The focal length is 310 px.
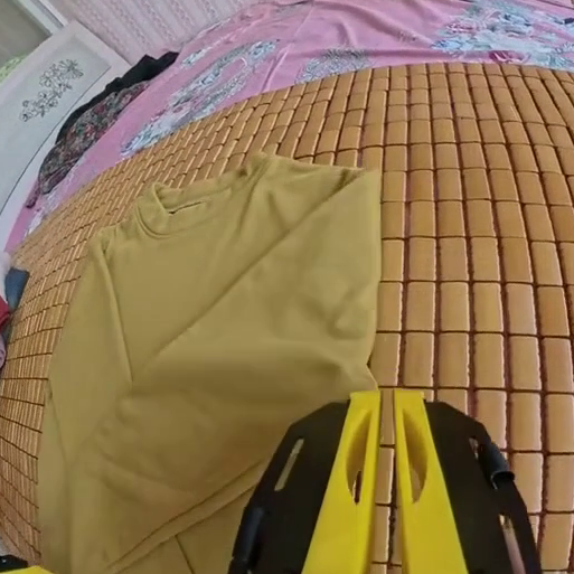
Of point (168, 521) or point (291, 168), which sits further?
point (291, 168)

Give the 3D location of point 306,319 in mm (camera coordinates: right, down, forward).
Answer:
(13, 23, 225)

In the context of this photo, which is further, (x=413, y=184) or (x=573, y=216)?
(x=413, y=184)

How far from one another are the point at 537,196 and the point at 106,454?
18.38 inches

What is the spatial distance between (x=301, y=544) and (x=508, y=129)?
364 millimetres

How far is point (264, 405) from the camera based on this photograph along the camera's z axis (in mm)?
209

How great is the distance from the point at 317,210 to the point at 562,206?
0.666 feet

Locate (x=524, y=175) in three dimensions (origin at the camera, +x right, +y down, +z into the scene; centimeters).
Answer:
(19.0, -11.4, 21.8)

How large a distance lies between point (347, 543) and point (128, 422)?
0.289 meters

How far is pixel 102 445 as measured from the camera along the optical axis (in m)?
0.283

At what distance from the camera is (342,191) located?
10.44 inches

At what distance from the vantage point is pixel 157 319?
0.311 m

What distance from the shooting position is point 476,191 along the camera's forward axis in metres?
0.229

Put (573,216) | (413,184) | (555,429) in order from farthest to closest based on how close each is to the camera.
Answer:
(413,184)
(573,216)
(555,429)

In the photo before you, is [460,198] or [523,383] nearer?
[523,383]

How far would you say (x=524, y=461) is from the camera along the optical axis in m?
0.123

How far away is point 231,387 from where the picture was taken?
0.751 ft

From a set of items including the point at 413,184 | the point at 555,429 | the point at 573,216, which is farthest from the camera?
the point at 413,184

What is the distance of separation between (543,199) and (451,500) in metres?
0.257

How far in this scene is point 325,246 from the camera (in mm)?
247

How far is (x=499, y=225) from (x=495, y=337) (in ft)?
0.312

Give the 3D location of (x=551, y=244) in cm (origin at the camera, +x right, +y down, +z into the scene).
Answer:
(18.8, -4.7, 18.0)

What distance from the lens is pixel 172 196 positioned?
1.308 feet
